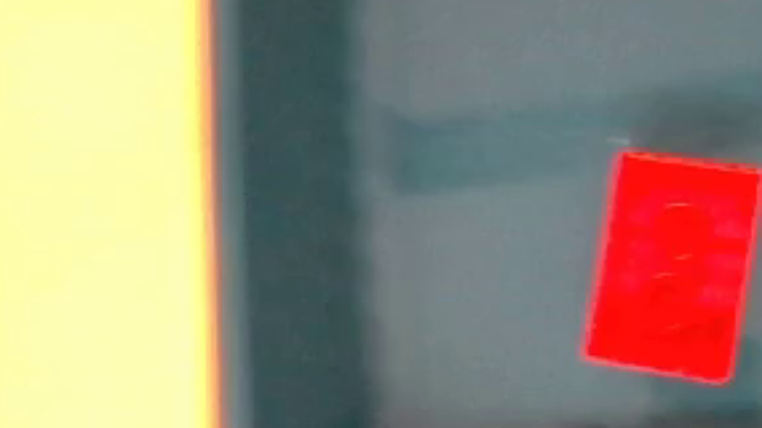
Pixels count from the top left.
Is the red lego @ 677,263 narrow enough for fingers limited to a 1.8 centimetres opening? nope
In the wrist camera's frame, what's the left/right, up/down and forward/back translation from the red lego @ 677,263 to the dark teal tub @ 268,175? [cm] left by 9.1 centimetres, up by 1.9 centimetres, back by 0.2 centimetres
